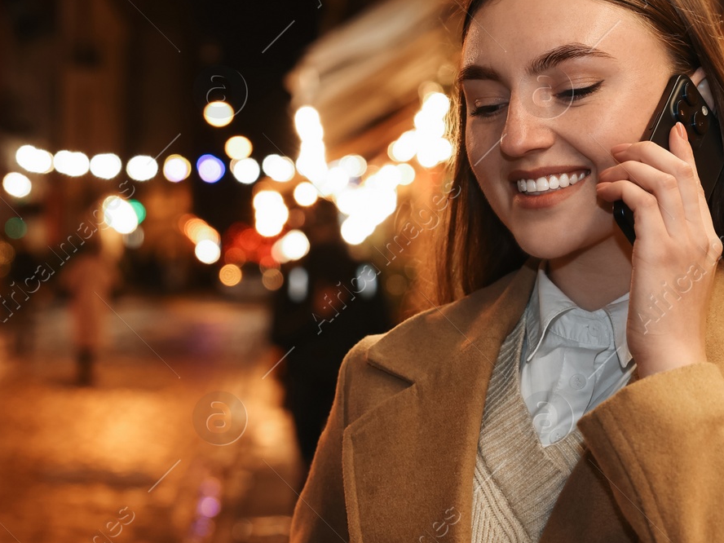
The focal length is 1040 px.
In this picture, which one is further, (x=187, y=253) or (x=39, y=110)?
(x=187, y=253)

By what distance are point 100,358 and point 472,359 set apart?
63.5 ft

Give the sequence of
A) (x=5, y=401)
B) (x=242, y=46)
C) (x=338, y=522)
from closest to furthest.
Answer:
(x=338, y=522), (x=5, y=401), (x=242, y=46)

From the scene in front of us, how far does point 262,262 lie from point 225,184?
24.4m

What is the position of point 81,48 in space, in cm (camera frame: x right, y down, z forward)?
(-1329, -1056, 4925)

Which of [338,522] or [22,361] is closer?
[338,522]

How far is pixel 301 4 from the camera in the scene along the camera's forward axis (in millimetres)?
24643

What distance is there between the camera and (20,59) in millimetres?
38966

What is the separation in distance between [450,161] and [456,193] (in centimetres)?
8

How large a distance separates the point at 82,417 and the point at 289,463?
4031 millimetres

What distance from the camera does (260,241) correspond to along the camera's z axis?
6043 centimetres

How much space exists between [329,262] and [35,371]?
12073 mm

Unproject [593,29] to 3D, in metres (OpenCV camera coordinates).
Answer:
(0.34, -0.36, 1.52)

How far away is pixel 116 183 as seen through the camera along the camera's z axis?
54.3 m

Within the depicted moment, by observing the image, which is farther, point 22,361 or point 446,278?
point 22,361

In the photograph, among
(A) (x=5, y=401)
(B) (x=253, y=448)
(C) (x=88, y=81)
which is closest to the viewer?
(B) (x=253, y=448)

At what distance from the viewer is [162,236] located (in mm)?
60885

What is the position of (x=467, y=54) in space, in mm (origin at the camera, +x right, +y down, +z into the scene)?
(173, -355, 1686)

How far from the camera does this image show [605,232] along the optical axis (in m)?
1.62

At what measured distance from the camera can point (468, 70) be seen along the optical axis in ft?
5.46

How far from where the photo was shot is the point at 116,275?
41122mm

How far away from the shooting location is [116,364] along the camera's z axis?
19.5 meters

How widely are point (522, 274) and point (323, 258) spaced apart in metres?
5.47
